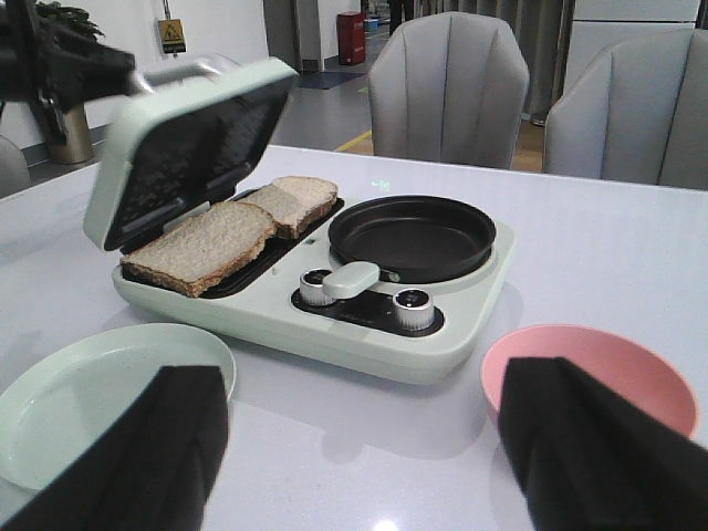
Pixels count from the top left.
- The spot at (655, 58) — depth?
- Approx. 1.167 m
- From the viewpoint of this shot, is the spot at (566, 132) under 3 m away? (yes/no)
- Yes
